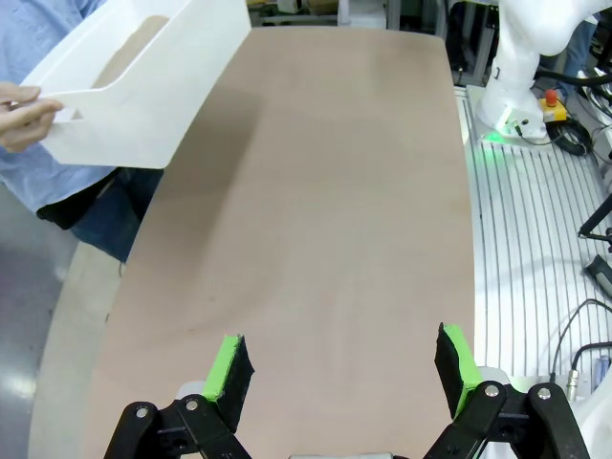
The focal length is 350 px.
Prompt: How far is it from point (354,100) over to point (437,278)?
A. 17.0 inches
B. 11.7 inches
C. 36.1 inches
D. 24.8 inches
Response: A.

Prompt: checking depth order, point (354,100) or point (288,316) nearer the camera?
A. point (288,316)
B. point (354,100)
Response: A.

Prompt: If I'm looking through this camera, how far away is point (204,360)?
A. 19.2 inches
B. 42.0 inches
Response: A.

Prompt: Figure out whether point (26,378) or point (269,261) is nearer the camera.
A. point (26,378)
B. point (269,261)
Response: B.

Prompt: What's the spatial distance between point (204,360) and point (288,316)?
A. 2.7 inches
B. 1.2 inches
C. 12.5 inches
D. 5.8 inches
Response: D.

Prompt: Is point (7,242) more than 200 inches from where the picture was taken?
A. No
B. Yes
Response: A.

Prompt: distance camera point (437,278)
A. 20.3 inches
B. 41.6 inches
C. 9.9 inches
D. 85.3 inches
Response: A.

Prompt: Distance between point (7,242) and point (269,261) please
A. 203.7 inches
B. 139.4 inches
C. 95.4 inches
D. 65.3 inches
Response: C.

